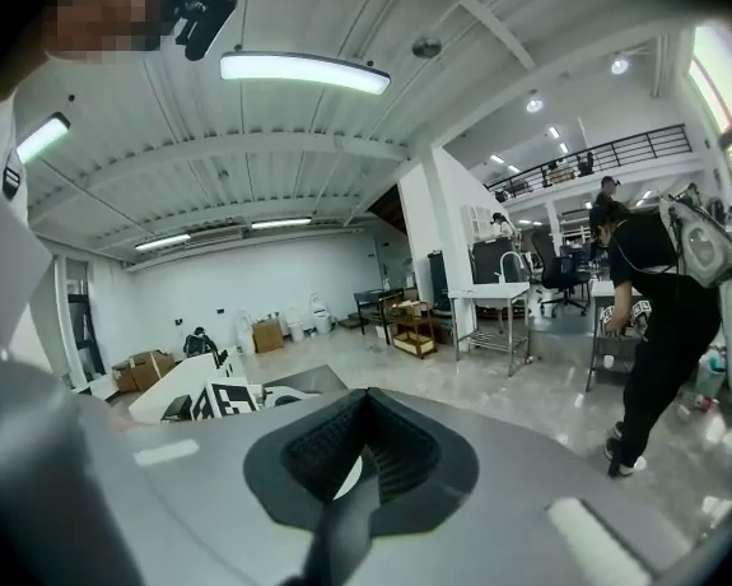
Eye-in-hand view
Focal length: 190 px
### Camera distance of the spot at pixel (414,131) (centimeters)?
214.2 cm

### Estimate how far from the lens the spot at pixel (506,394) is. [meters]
1.300 m

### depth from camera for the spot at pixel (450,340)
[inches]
100.4 in

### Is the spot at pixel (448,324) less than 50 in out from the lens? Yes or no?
No

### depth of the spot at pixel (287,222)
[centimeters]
365.8 cm

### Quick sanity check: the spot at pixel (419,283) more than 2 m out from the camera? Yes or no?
Yes

